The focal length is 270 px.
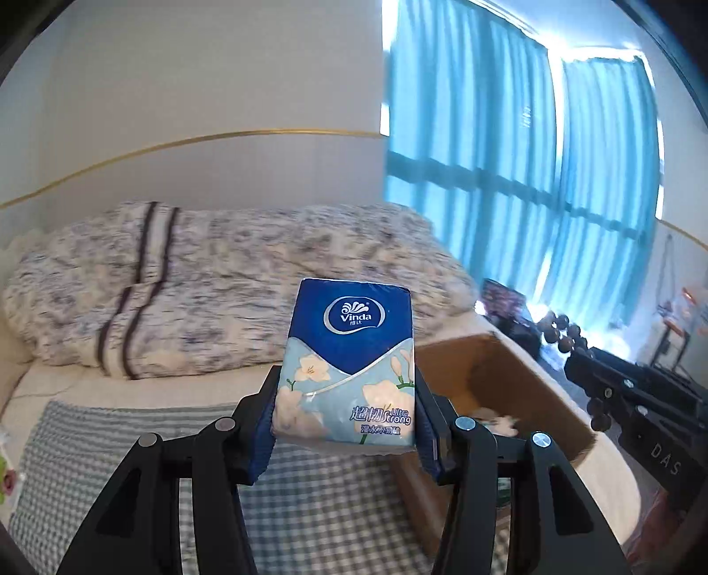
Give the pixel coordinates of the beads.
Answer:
(559, 329)

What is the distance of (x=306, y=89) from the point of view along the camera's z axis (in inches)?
37.99

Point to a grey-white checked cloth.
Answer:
[132, 438]

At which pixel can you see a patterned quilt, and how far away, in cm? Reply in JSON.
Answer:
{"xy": [221, 283], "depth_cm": 75.2}

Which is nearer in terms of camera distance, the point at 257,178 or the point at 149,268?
the point at 149,268

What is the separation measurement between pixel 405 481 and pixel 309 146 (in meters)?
1.274

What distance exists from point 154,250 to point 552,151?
100.29 inches

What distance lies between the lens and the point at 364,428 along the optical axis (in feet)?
0.282

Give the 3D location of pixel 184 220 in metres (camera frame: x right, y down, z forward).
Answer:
(-0.581, -0.302, 0.844)

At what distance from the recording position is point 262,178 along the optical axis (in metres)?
1.115

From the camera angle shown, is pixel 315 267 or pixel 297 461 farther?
pixel 315 267

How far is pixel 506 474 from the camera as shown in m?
0.062

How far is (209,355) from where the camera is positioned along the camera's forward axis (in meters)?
0.529

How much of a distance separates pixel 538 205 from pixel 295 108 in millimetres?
1825

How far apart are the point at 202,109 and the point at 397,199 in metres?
1.120

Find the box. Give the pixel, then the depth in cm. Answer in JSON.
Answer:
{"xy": [499, 371], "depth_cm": 40.9}

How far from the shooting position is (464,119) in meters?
1.220

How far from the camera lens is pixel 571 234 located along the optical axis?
158.8 centimetres

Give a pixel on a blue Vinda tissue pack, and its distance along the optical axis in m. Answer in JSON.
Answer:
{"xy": [350, 358], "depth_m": 0.101}

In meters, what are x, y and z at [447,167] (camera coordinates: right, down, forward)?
(0.592, -0.779, 1.344)

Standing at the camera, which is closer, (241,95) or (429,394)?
(429,394)

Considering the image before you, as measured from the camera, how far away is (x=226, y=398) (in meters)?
0.490
